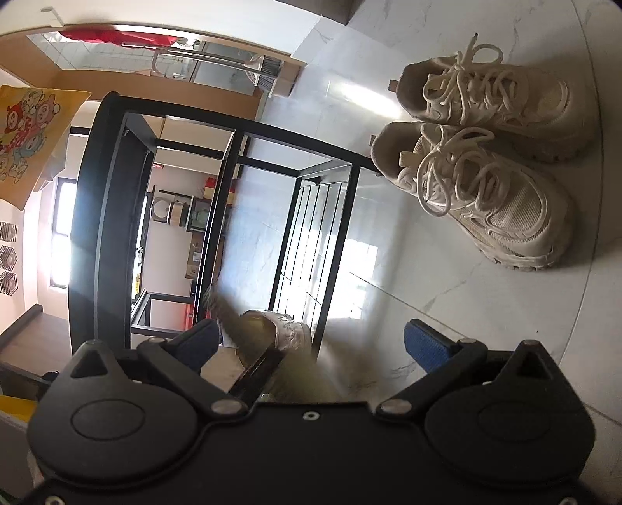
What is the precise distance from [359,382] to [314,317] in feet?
0.698

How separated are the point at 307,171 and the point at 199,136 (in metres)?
2.185

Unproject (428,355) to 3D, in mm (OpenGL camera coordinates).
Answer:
(45, -39, -103)

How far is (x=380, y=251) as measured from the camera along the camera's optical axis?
0.454 metres

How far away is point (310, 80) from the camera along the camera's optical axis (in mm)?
1022

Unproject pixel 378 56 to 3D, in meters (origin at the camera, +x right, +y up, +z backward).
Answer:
(0.150, 0.469, -0.548)

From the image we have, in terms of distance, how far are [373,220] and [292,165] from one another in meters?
0.621

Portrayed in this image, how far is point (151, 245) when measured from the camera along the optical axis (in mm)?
2746

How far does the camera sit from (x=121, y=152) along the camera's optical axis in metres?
0.380

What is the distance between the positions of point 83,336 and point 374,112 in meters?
0.685

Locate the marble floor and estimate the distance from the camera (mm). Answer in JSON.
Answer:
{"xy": [447, 295], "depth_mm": 315}

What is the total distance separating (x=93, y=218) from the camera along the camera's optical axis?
1.078 ft

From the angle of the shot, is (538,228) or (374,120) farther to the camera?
(374,120)

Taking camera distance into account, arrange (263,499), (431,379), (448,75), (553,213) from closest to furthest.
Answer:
(263,499), (431,379), (553,213), (448,75)

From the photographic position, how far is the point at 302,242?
0.780 m

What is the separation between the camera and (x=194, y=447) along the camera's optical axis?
1.68 inches

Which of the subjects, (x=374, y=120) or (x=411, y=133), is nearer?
(x=411, y=133)

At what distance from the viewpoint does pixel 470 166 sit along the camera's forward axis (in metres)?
0.218
